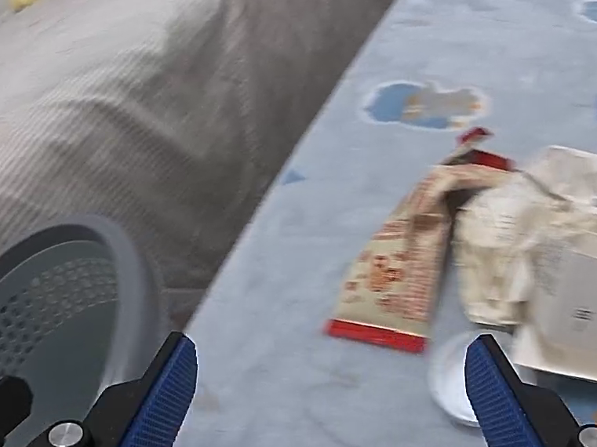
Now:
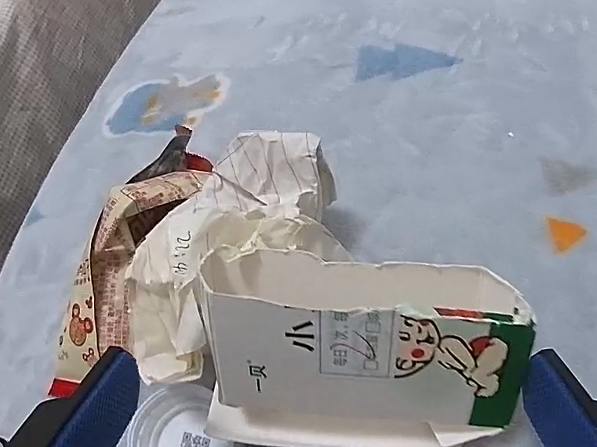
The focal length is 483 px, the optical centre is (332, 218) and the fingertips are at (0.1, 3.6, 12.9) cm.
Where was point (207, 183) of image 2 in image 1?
[514, 178]
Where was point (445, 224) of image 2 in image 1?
out of view
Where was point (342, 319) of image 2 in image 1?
out of view
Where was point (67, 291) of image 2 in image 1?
[354, 245]
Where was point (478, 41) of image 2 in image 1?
out of view
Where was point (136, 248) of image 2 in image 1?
[455, 218]
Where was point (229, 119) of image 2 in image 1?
[496, 130]
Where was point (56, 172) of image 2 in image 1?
[314, 143]
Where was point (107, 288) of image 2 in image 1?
[417, 247]
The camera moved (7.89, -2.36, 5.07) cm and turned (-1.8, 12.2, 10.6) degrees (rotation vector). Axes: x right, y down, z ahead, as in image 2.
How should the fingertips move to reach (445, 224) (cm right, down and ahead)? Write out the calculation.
In image 1: out of view, so can't triangulate
Estimated depth ≈ 17.2 cm
Right of the camera = (x − centre x) × depth ÷ focal length = (445 − 332) × 17.2 ÷ 483 = 4.0 cm
Down from the camera = (y − centre y) × depth ÷ focal length = (224 − 218) × 17.2 ÷ 483 = 0.2 cm
Offset = (right, down, depth) − fingertips = (4.0, 0.2, 17.2) − (0.1, 3.6, 12.9) = (3.9, -3.4, 4.3) cm
Between the fingers? no
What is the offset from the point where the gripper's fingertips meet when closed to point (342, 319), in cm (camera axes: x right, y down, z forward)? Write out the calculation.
In image 1: out of view, so can't triangulate
Estimated depth ≈ 11.0 cm
Right of the camera = (x − centre x) × depth ÷ focal length = (342 − 332) × 11.0 ÷ 483 = 0.2 cm
Down from the camera = (y − centre y) × depth ÷ focal length = (319 − 218) × 11.0 ÷ 483 = 2.3 cm
Offset = (right, down, depth) − fingertips = (0.2, 2.3, 11.0) − (0.1, 3.6, 12.9) = (0.1, -1.3, -1.9) cm
Between the fingers? maybe
